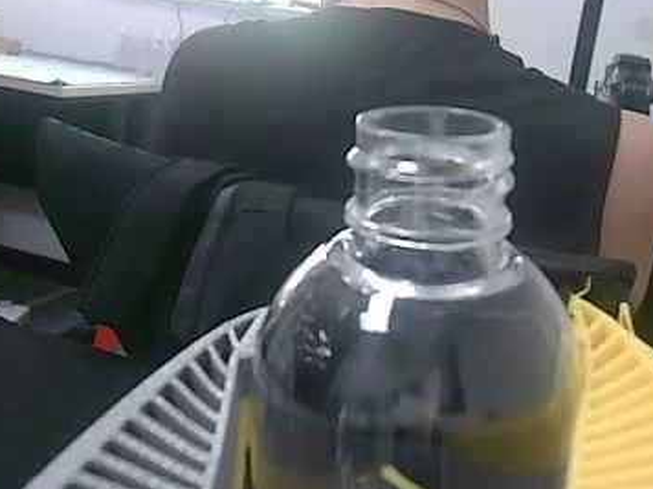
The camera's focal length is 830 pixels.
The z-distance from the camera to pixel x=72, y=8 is two hundred sixty-one centimetres.
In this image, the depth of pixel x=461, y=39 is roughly sixty-two centimetres.
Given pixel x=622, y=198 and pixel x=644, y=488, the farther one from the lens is pixel x=622, y=198.
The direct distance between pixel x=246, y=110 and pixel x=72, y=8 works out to two hundred twenty-two centimetres.
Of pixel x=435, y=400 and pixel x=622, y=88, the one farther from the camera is pixel x=622, y=88.
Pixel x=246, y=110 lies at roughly sixty-one centimetres from the camera.
